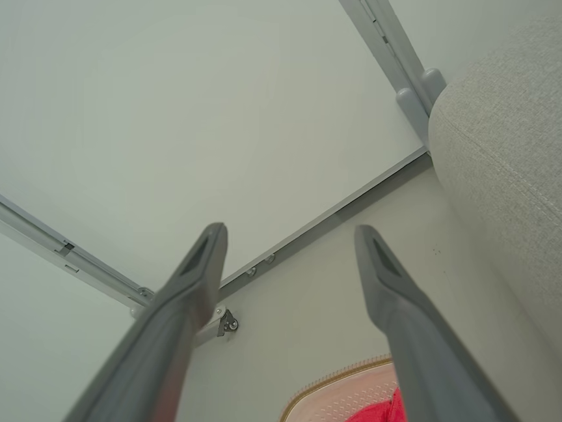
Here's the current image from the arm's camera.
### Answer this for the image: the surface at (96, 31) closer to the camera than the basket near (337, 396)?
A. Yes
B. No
B

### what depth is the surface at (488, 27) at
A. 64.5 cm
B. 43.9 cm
A

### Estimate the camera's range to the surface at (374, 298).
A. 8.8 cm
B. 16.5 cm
A

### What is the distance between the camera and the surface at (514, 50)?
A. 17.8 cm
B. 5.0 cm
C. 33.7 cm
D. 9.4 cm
C

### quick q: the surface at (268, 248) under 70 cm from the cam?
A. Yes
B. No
B

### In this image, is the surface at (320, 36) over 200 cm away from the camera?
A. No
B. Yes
A

